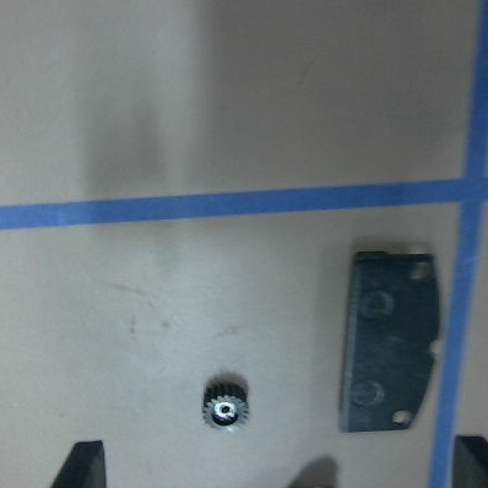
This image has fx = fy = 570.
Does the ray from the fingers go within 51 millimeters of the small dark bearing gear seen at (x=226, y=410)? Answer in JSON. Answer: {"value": true}
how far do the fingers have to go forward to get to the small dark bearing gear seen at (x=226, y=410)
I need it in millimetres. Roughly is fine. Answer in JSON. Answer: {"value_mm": 113}
